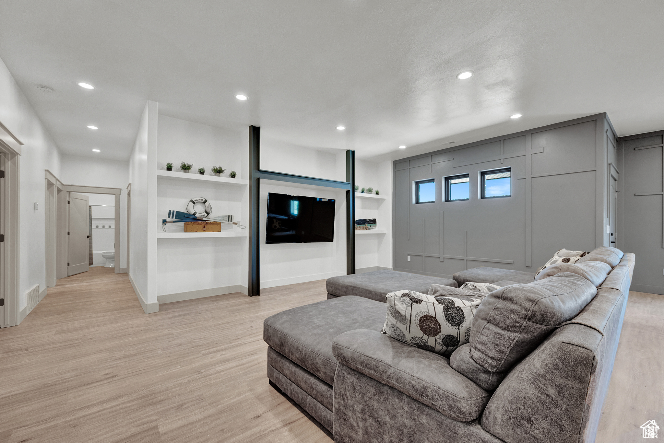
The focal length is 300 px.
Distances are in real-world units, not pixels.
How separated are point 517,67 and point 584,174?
236 centimetres

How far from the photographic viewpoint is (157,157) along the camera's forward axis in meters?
4.02

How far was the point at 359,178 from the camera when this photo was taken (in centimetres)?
679

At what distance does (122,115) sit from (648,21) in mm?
5484

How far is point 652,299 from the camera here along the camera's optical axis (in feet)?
14.0

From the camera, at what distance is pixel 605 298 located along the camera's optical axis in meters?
1.13

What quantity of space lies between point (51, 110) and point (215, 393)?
14.2 feet

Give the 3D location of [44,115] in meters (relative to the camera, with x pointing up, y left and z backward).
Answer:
(1.44, 3.91, -4.07)

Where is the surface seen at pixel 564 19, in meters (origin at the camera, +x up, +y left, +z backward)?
(1.46, -1.69, -2.17)

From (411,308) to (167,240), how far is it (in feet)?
12.9

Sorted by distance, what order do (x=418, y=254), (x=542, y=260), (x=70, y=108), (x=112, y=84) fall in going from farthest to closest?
1. (x=418, y=254)
2. (x=542, y=260)
3. (x=70, y=108)
4. (x=112, y=84)

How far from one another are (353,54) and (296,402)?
2715mm

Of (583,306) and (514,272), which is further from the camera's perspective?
(514,272)

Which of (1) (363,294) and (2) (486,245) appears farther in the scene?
(2) (486,245)

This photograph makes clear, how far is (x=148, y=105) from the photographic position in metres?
3.61

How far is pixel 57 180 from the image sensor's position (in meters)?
5.48

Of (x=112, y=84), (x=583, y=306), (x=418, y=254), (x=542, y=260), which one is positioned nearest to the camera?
(x=583, y=306)

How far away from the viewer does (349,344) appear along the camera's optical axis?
52.3 inches

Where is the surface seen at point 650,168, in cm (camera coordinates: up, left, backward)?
(83, -496, -467)

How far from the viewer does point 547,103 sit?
3.66m

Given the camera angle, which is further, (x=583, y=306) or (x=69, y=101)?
(x=69, y=101)

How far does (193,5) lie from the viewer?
206 centimetres

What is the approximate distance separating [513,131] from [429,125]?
145 cm
